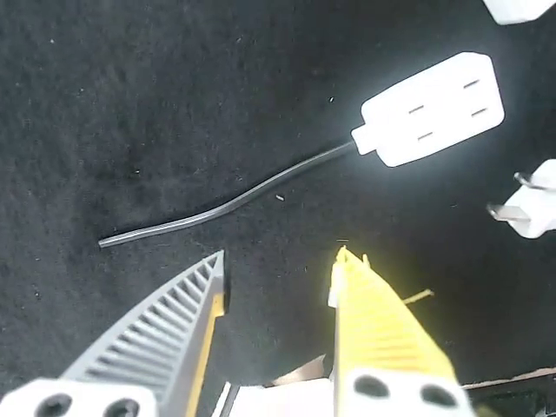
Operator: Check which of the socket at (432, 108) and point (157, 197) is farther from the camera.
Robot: Point (157, 197)
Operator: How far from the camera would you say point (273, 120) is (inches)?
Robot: 6.8 inches
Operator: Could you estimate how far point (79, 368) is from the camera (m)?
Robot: 0.077 metres
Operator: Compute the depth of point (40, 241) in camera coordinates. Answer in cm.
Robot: 19.3 centimetres
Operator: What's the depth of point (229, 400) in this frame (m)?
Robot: 0.233 metres
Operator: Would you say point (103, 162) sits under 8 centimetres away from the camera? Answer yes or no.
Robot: No
